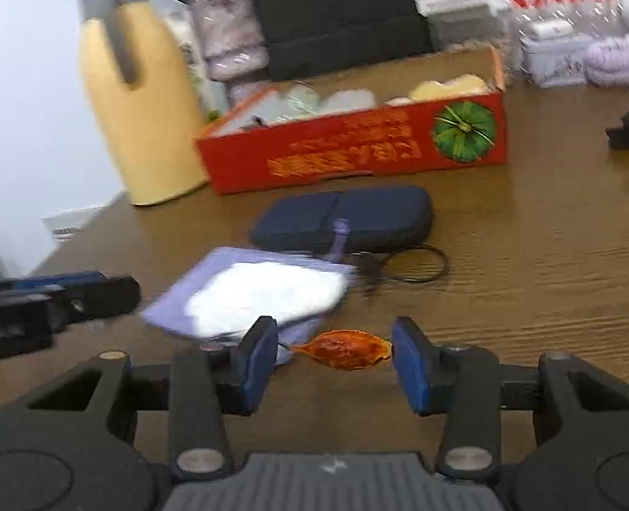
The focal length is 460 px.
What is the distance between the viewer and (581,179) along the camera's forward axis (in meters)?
0.326

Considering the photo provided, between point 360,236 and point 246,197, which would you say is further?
point 246,197

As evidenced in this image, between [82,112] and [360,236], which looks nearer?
[360,236]

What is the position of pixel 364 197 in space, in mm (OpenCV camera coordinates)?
(38, -45, 351)

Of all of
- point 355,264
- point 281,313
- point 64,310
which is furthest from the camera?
point 355,264

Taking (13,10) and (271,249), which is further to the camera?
(13,10)

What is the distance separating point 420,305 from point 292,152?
227 millimetres

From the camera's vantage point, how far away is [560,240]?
27.4 cm

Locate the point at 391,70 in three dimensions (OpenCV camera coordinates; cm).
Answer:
(10.1, -24.6, 56.8)

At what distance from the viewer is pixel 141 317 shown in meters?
0.346

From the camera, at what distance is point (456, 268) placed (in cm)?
28.6

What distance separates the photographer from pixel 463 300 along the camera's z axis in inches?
10.24

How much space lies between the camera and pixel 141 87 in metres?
0.482

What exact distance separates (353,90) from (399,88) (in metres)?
0.064

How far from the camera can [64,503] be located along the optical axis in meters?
0.045

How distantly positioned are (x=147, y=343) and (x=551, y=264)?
0.280 m

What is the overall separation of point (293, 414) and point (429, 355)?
0.142 metres

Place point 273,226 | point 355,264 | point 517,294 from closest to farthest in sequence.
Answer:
point 517,294 < point 355,264 < point 273,226

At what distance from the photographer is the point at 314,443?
209 millimetres

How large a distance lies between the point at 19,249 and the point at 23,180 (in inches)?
13.89

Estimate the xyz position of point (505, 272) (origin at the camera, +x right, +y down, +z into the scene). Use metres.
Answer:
(0.119, 0.012, 0.269)

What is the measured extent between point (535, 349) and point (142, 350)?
0.255 metres

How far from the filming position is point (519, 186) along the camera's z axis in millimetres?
347
